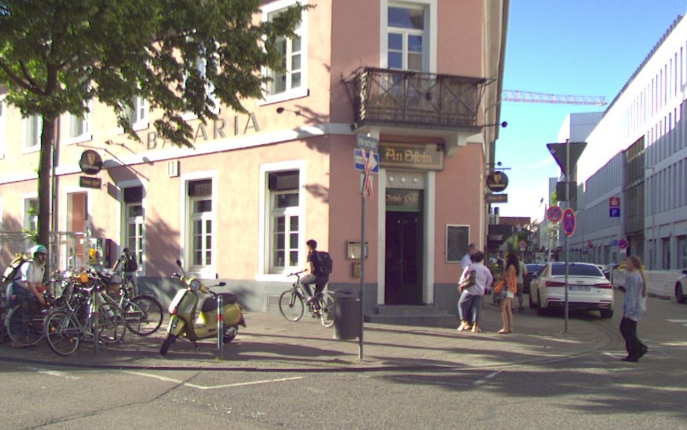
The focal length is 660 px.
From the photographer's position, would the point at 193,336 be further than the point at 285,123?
No

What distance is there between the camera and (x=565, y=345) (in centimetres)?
1265

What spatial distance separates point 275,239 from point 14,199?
494 inches

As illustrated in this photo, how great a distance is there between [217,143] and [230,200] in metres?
1.56

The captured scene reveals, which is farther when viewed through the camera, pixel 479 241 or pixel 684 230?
pixel 684 230

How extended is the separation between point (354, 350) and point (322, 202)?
5017 millimetres

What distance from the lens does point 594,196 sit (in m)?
77.7

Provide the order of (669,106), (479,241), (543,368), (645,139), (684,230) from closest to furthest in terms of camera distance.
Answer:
(543,368) < (479,241) < (684,230) < (669,106) < (645,139)

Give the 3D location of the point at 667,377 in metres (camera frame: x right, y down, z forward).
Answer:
(4.26, 2.10, 9.11)

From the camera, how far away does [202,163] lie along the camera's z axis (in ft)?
57.5

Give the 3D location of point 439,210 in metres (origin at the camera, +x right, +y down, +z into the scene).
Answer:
(2.22, -0.11, 15.88)

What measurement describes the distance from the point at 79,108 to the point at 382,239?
23.6 ft

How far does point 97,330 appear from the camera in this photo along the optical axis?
9789 mm

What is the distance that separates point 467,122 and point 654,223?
39184mm

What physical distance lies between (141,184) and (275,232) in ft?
17.2

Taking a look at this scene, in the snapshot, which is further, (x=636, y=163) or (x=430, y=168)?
(x=636, y=163)

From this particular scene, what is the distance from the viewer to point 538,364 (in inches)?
410

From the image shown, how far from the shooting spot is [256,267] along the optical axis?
52.9ft

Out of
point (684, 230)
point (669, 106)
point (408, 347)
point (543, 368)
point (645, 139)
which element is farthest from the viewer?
point (645, 139)

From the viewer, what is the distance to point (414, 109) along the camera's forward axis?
49.1 feet

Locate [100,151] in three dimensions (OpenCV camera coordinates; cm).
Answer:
(-770, -196, 2034)

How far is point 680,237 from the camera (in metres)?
44.1

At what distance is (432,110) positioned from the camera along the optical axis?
15175 mm
